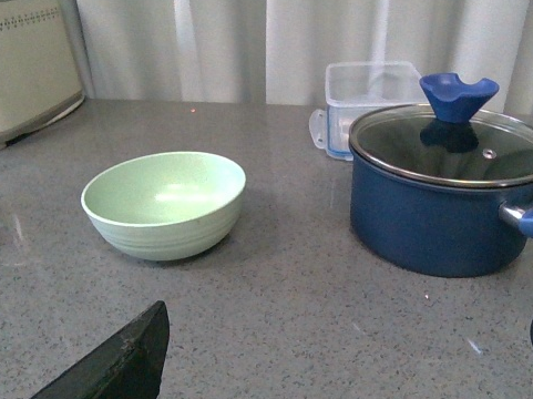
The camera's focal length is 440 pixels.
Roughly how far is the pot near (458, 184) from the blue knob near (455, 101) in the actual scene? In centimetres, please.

Straight line: 7 centimeters.

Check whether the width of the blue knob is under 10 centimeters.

yes

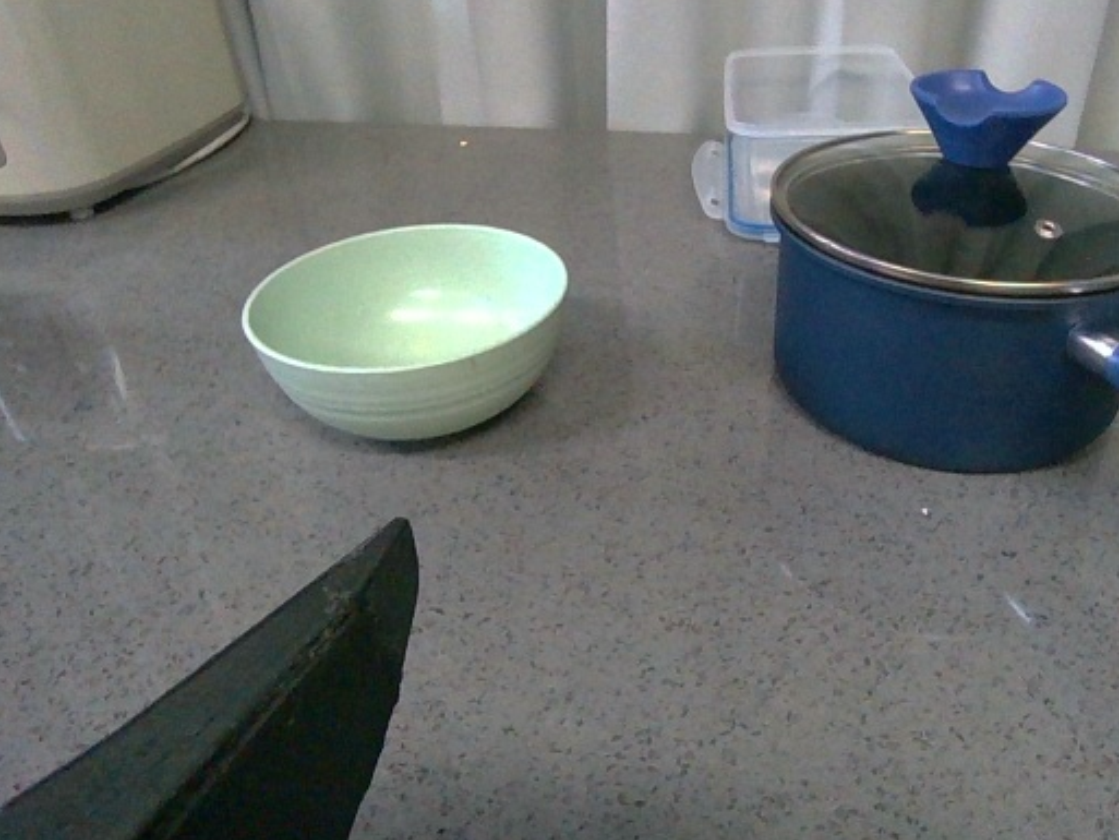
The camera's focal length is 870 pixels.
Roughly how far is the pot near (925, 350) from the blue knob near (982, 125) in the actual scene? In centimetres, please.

Straight line: 9 centimeters.

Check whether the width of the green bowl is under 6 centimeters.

no

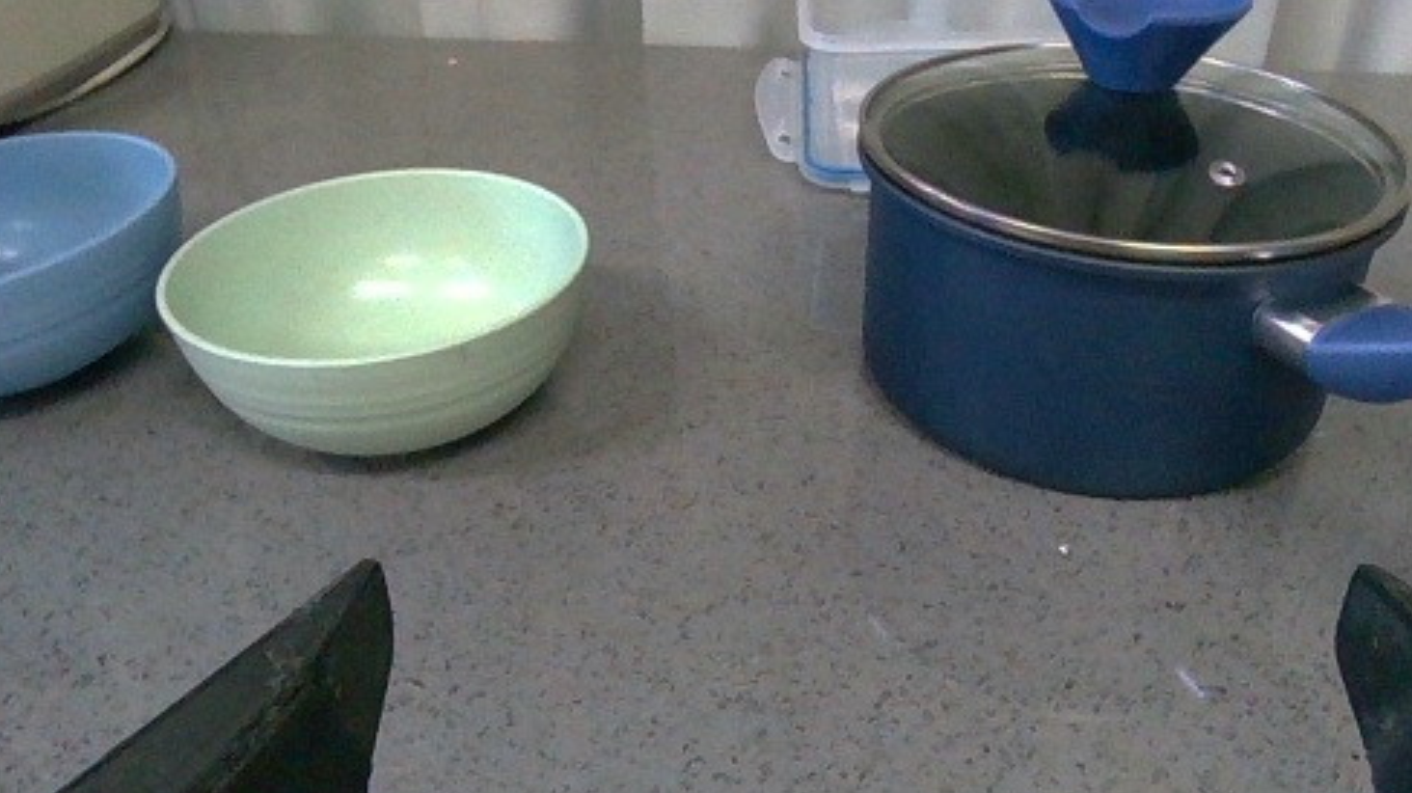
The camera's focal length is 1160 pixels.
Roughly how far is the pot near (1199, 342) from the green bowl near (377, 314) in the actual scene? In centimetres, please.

Straight line: 28 centimeters.

